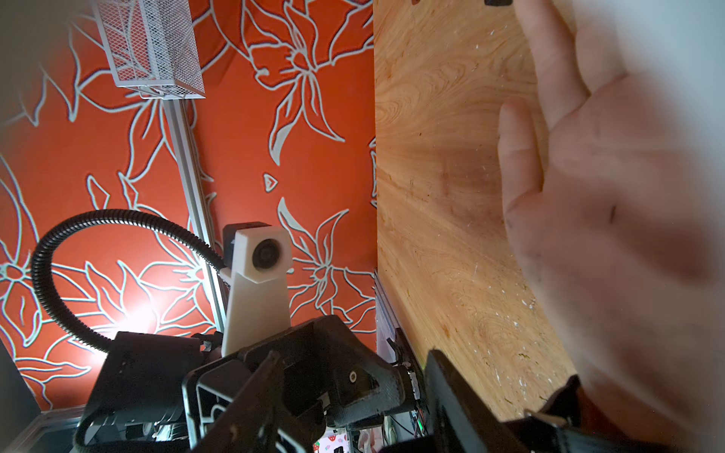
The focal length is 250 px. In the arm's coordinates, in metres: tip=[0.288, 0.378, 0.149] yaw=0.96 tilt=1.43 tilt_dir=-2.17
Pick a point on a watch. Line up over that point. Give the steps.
Watch: pixel (568, 427)
Where the gripper would land: (657, 325)
Error right in the picture ≈ 0.028 m (measured parallel to the ground, though from here the point appears left of the landing spot)
Error up in the picture ≈ 0.000 m
Picture right, in the arm's axes = (cos(yaw), sin(yaw)) = (cos(0.96), sin(0.96)) = (0.574, 0.819)
Picture up, in the arm's axes = (-sin(yaw), cos(yaw)) = (-0.819, 0.574)
Move = error right * picture right + error up * picture up = 0.028 * (0.574, 0.819) + 0.000 * (-0.819, 0.574) = (0.016, 0.023) m
New position = tip + move = (0.288, 0.378) + (0.016, 0.023) = (0.304, 0.401) m
Length of the move = sqrt(0.016^2 + 0.023^2) = 0.028 m
Lined up to begin with (within 0.02 m)? 0.028 >= 0.02, so no
